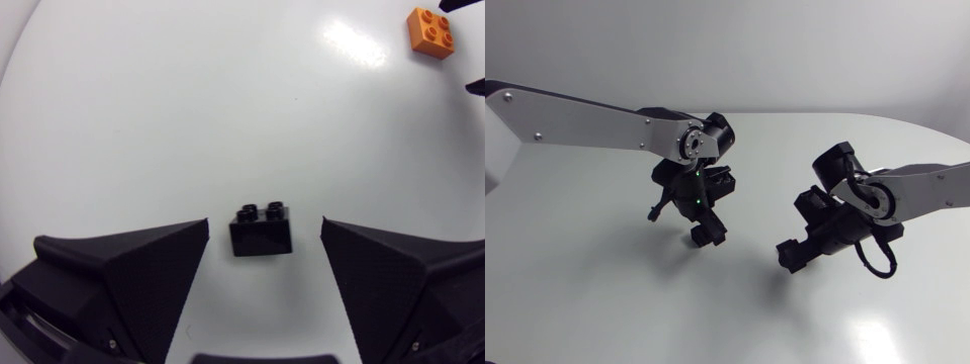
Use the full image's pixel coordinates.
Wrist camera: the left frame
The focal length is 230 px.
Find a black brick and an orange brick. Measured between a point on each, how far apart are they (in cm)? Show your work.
Black brick: at (261, 229), depth ≈ 11.9 cm
Orange brick: at (433, 32), depth ≈ 11.0 cm
Gap in the image plane ≈ 17.9 cm
Depth gap = 11.9 - 11.0 = 0.9 cm
Straight-line distance = sqrt(gap in the image plane^2 + depth gap^2) = sqrt(17.9^2 + 0.9^2) = 17.9 cm
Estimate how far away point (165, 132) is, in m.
0.15
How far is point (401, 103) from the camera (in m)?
0.13
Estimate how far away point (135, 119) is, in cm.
15.4
